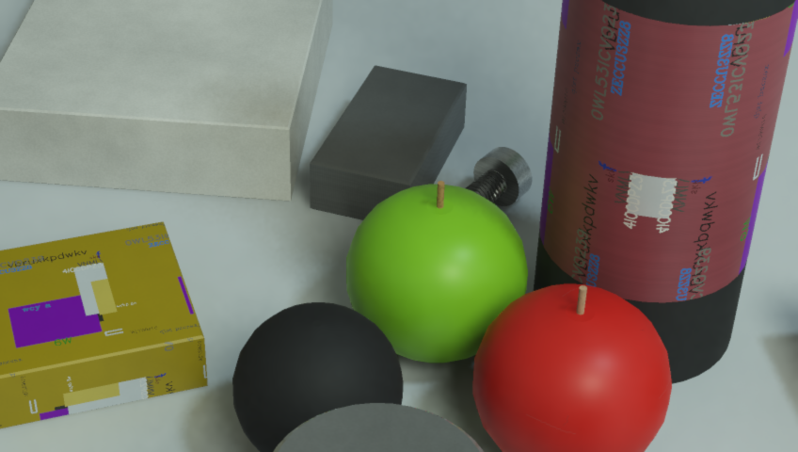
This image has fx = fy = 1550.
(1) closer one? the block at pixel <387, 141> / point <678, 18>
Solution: Pretty sure it's point <678, 18>.
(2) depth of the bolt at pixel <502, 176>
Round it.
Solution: The camera is 0.64 metres from the bolt at pixel <502, 176>.
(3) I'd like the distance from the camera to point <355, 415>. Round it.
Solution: It's roughly 0.41 metres from the lens.
